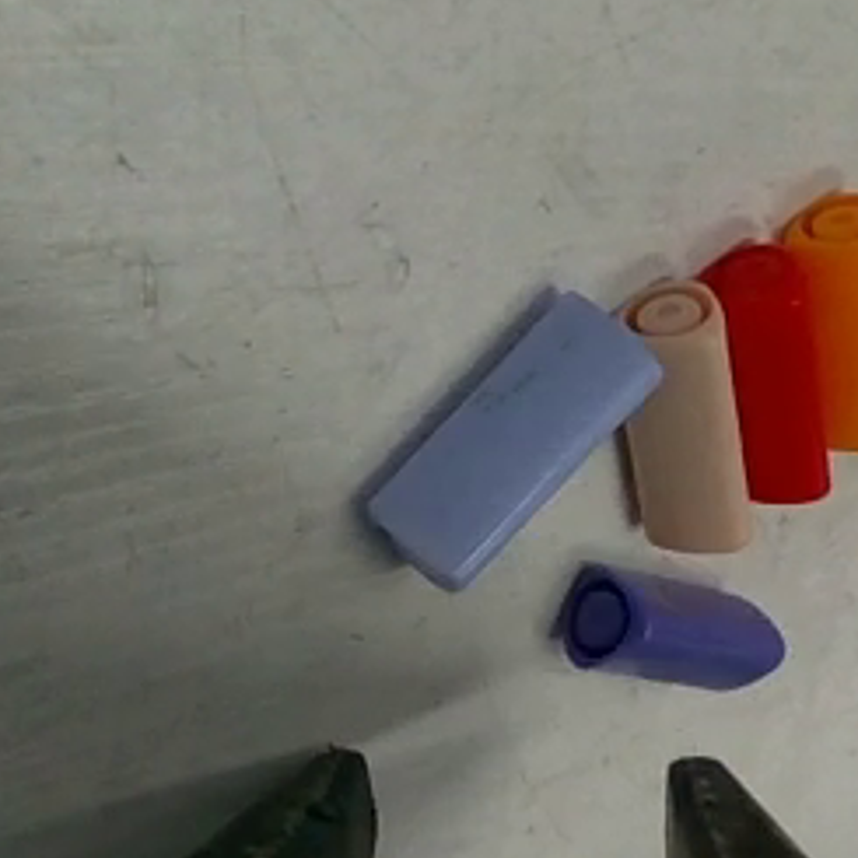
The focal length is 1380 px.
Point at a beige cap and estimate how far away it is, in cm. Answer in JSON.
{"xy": [684, 450], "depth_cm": 15.0}
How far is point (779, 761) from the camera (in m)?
0.217
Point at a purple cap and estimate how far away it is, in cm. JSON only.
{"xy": [632, 625], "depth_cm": 16.0}
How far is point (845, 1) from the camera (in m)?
0.145
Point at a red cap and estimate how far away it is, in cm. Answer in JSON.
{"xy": [754, 281], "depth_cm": 14.8}
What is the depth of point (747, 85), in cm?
14.1
